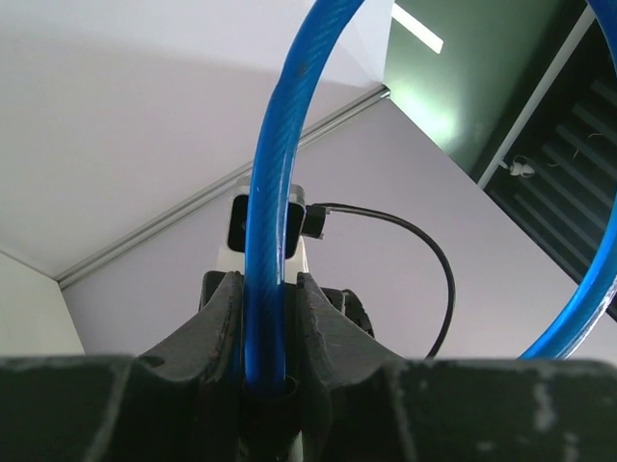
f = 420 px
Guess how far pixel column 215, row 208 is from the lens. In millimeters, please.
About 992 mm
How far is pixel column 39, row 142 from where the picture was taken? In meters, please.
About 0.623 m
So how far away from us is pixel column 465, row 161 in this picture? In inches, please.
About 102.3 in
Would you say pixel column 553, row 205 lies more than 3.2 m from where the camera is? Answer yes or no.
No
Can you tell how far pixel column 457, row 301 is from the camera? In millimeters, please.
About 883 mm
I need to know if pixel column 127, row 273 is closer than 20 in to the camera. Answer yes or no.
No
